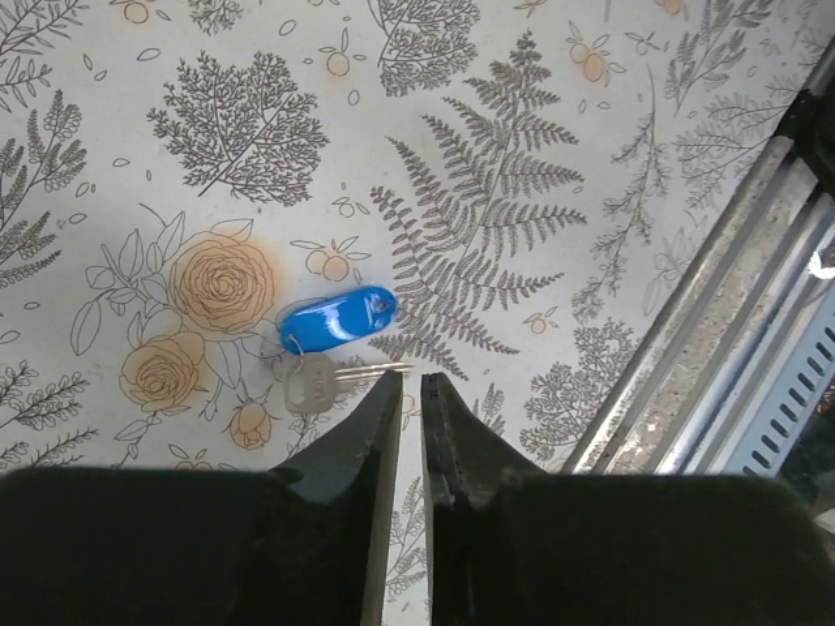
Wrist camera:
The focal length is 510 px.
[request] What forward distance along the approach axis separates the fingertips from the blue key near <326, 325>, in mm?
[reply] Estimated 46 millimeters.
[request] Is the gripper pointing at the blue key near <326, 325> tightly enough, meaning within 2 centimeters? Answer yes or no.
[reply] no
